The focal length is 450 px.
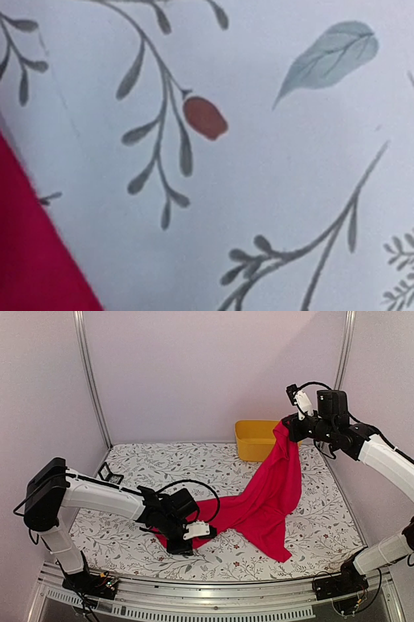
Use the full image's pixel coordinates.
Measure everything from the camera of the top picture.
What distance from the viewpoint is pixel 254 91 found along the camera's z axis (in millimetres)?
98

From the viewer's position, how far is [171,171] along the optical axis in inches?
3.77

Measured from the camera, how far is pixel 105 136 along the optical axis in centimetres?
9.4

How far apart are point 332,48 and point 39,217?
0.076m

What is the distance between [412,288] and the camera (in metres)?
0.103

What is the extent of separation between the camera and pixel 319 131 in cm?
10.0

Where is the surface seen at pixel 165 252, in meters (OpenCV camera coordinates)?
(-0.009, 0.021, 0.095)

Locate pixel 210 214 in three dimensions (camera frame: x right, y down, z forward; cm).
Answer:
(0.1, 1.3, 9.7)

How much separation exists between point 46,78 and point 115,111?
0.67 inches

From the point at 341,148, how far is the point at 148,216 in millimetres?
46

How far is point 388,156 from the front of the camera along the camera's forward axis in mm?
102

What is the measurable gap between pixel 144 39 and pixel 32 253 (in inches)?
2.04

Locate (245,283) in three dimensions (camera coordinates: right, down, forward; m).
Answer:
(0.009, 0.028, 0.097)

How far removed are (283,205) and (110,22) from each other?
55 mm

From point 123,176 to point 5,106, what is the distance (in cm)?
3.0

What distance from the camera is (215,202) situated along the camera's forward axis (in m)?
0.097

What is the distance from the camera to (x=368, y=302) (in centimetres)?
10.1

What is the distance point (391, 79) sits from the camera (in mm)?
103
